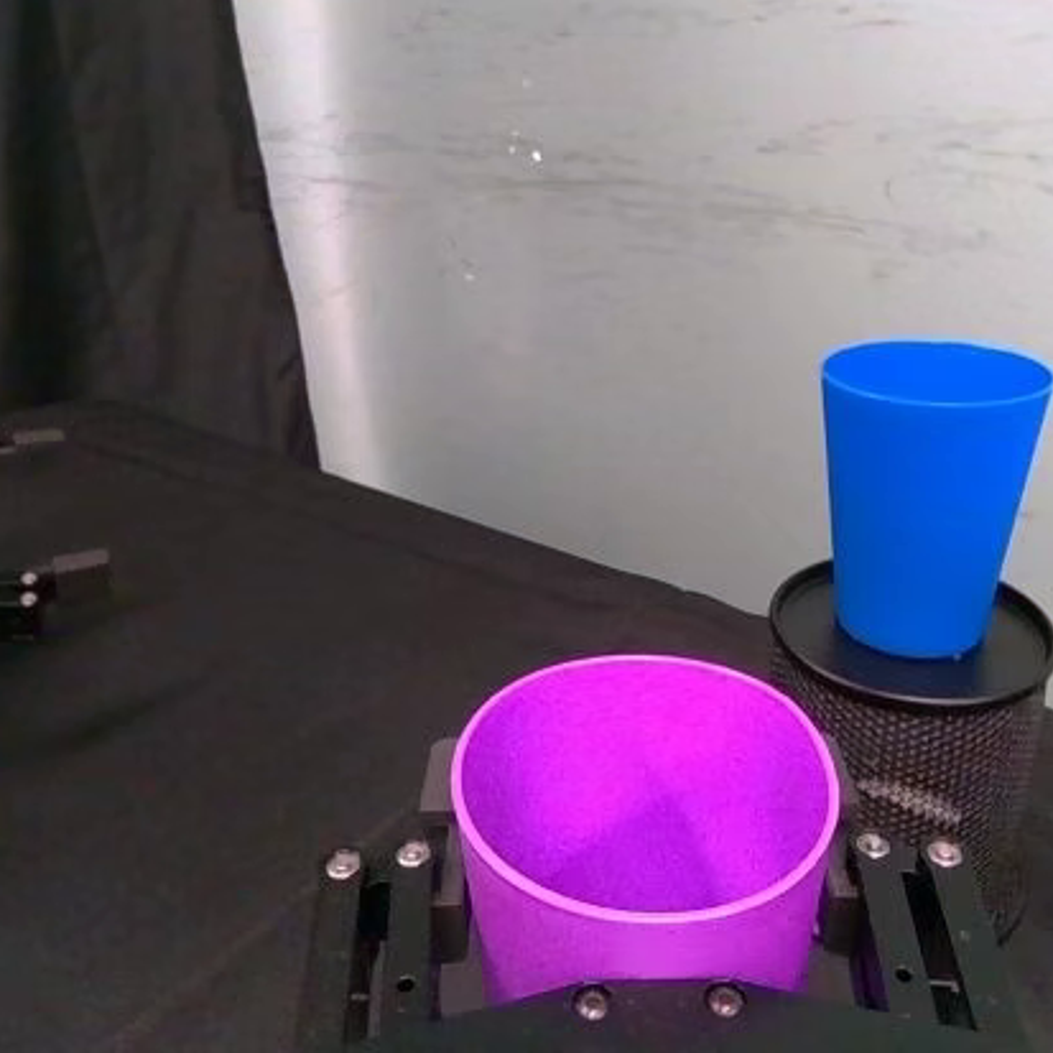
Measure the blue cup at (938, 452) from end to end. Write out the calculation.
True size ≈ 9.5 cm
Endpoints: (938, 342), (938, 656)
Size in the image = 656 - 342 = 314 px
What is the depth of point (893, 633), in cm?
29.1
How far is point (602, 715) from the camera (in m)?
0.163
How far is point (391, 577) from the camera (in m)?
0.543
